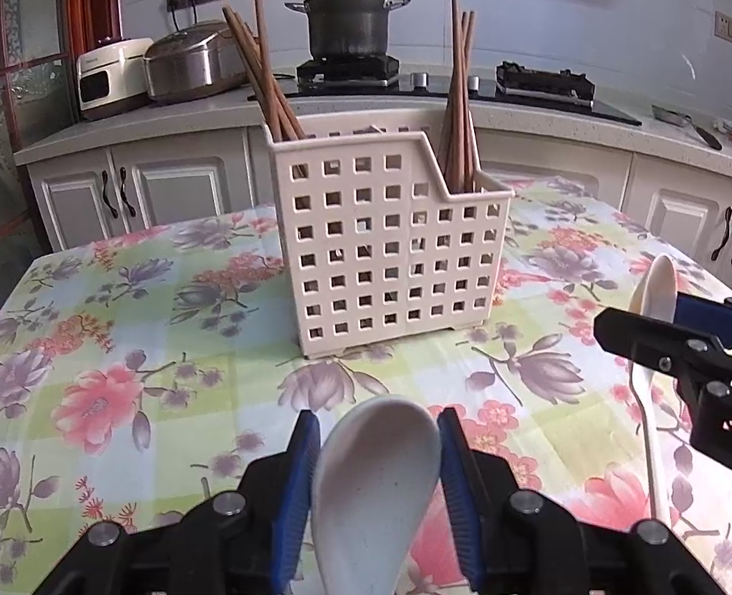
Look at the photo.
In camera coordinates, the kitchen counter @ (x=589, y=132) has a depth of 25.2 inches.
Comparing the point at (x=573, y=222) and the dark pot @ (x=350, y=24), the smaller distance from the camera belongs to the point at (x=573, y=222).
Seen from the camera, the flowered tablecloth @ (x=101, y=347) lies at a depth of 12.1 inches.
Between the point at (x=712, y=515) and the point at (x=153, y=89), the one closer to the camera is the point at (x=712, y=515).
